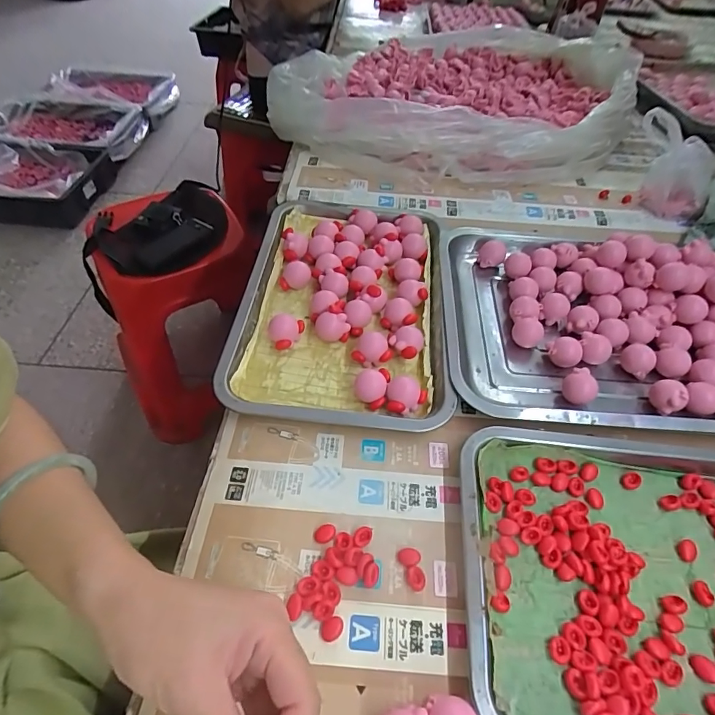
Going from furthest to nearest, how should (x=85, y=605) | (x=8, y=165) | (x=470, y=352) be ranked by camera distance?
1. (x=8, y=165)
2. (x=470, y=352)
3. (x=85, y=605)

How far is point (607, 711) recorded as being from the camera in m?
0.263

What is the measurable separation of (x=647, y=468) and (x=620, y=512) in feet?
0.162

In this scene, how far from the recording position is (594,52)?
32.85 inches

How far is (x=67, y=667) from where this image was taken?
0.305 m

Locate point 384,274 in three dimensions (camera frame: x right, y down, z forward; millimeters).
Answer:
(31, -95, 513)

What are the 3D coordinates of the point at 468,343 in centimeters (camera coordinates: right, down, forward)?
(11.2, -1.4, 45.3)

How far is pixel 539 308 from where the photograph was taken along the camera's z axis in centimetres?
46.8

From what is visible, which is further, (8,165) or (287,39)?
(8,165)

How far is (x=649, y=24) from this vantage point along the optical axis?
4.491 feet

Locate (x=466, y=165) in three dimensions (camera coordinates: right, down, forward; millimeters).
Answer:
(149, -262, 611)

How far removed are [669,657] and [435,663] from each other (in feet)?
0.491

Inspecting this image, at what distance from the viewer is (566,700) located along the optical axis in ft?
0.896

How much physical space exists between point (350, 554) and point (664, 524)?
24.4 centimetres

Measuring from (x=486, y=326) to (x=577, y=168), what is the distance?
0.345m

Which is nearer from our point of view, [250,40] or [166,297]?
[166,297]

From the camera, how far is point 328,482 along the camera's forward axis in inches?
14.07

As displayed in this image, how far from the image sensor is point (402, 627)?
0.295 meters

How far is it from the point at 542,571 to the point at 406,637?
108mm

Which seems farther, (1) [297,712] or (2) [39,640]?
(2) [39,640]

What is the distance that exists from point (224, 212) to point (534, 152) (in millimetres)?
681

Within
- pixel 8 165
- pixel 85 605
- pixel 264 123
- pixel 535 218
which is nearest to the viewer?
pixel 85 605

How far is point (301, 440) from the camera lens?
0.381 m
